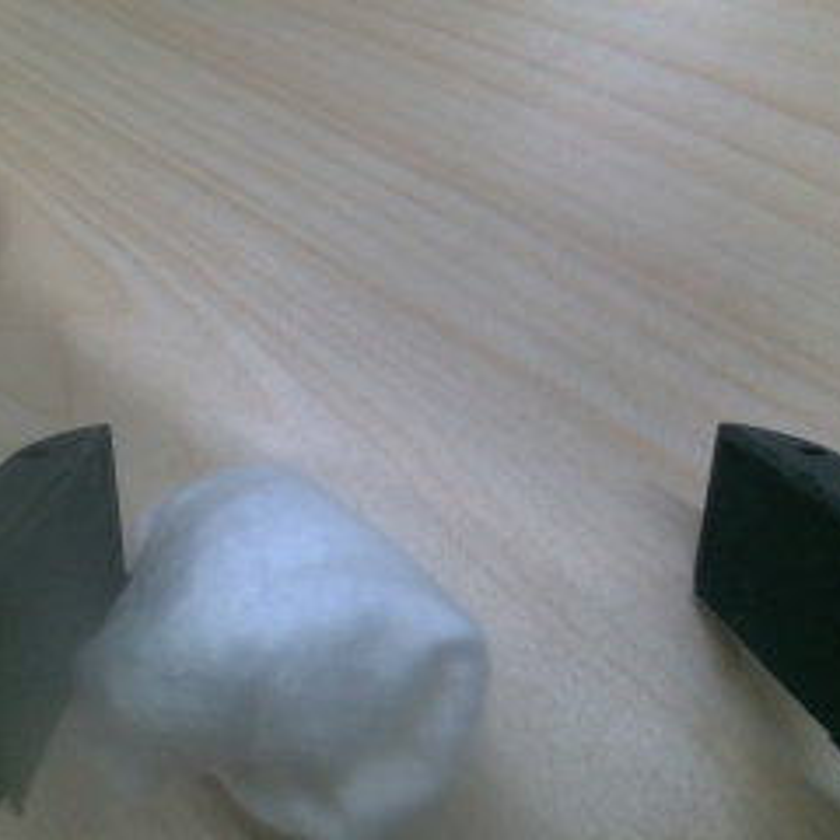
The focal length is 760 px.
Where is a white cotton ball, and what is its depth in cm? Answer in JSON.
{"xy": [285, 663], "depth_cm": 8.1}
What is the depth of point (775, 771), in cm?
9.0
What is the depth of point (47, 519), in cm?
7.6
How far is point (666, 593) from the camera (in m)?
0.10
